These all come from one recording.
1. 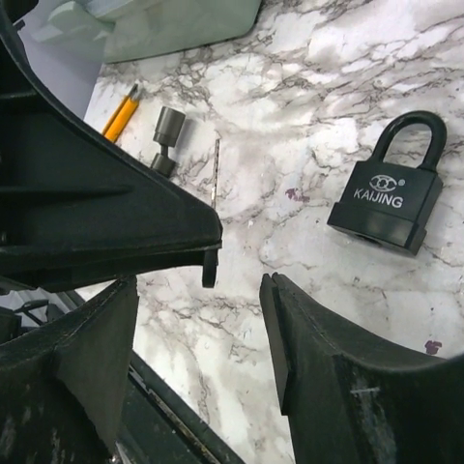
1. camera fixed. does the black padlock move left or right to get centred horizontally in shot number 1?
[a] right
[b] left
[b]
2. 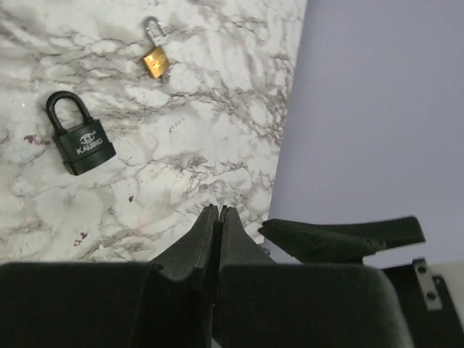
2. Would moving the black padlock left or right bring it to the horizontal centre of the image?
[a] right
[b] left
[a]
